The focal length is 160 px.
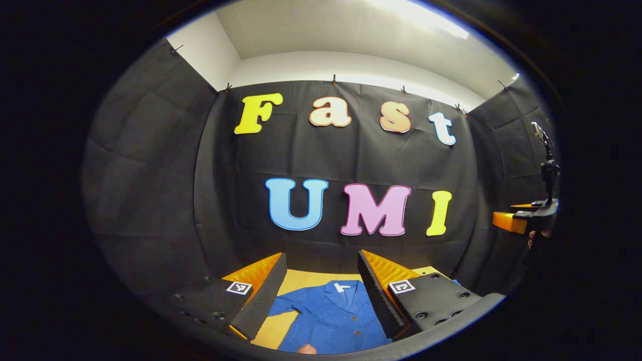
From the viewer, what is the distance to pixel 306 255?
0.832m

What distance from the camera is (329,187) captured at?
815mm

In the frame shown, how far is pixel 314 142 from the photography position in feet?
2.673

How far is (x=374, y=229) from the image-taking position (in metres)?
0.779

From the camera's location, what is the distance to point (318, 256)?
2.714 feet

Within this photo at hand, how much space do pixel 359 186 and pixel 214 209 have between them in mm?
818

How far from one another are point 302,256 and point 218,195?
2.076ft

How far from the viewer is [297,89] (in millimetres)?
836

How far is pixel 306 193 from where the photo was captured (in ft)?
2.685

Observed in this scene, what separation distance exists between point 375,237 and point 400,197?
0.272 meters

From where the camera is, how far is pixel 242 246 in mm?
828

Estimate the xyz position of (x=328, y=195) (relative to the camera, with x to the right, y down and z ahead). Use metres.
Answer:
(0.039, 0.060, 0.815)

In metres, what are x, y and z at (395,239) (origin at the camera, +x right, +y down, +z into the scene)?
(0.406, 0.336, 0.757)

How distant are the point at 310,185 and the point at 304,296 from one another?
0.632 m

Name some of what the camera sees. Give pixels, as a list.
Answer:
- wooden table (305, 276)
- blue buttoned jacket (337, 313)
